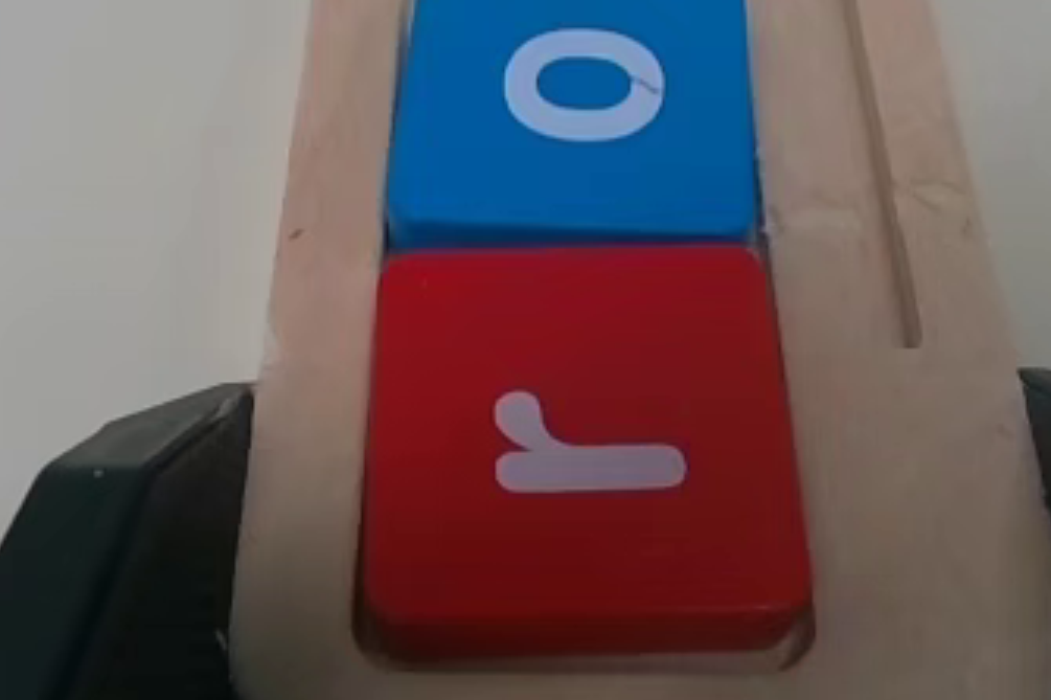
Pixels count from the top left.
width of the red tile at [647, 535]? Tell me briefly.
3.0 centimeters wide.
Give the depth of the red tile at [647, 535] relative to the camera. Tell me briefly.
8.3 centimeters, roughly.
